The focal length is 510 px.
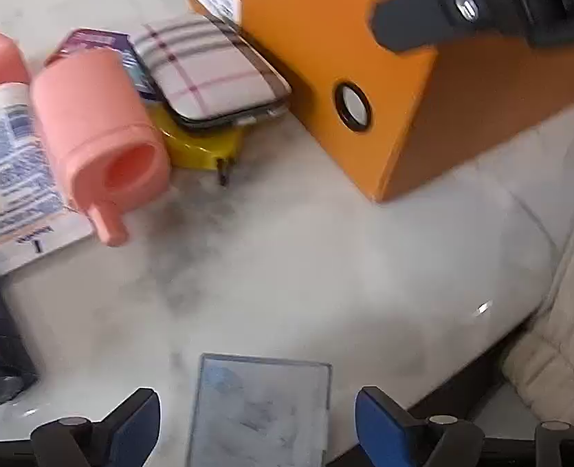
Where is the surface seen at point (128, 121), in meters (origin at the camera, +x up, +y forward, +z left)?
(0.052, 0.223, 0.071)

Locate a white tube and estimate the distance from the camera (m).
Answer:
(15, 175), 0.244 m

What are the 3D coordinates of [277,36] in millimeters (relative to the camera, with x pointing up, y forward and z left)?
(109, 270, 4)

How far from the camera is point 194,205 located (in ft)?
0.86

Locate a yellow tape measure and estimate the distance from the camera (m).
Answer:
(201, 144), 0.257 m

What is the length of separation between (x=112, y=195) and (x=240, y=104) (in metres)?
0.08

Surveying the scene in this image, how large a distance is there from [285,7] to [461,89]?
0.10 m

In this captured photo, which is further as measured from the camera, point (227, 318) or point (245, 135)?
point (245, 135)

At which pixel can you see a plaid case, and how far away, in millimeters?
(211, 72), 252 millimeters

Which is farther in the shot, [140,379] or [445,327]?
[445,327]

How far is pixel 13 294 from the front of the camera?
0.750 feet

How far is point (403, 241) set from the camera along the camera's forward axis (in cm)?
26.3

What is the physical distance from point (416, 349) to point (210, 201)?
5.02 inches

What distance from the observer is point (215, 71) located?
0.25 metres

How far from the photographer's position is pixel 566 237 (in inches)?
10.84

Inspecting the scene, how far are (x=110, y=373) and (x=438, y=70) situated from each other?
0.625ft

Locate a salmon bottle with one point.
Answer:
[104, 134]

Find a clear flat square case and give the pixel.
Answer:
[259, 426]

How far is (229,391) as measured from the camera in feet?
0.48

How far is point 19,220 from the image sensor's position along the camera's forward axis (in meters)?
0.24

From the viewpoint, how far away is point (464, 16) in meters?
0.11
